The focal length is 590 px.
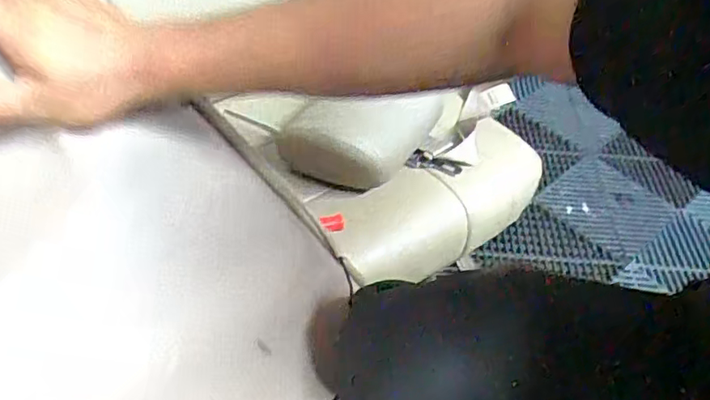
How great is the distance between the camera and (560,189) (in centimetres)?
109.1

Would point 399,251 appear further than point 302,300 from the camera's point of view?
Yes

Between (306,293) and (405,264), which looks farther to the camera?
(405,264)

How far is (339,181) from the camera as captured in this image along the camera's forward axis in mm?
849

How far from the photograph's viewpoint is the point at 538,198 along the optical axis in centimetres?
107.0

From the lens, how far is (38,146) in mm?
364

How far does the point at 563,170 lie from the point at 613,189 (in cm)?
9.5

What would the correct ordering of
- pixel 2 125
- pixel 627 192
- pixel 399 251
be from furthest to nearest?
pixel 627 192
pixel 399 251
pixel 2 125

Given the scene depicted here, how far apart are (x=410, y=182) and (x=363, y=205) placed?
7.9 cm

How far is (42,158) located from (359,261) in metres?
0.540

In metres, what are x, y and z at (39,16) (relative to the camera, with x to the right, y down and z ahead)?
(-0.188, -0.109, 0.348)

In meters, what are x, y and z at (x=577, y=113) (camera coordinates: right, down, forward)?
(0.442, -0.171, 1.174)

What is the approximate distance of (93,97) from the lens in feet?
1.178

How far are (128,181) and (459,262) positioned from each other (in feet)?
2.148

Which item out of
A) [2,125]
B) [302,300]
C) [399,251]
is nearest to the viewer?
[2,125]

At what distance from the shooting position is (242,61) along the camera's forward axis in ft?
1.337

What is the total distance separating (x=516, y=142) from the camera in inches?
37.66

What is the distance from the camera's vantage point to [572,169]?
3.710 feet

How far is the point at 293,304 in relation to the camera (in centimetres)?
47.1

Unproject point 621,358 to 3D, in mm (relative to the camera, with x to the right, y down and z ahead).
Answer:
(212, 126, 470)

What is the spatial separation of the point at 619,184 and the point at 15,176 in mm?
1033

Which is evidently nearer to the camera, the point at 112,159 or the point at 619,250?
the point at 112,159

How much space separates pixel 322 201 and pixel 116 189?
47.0cm
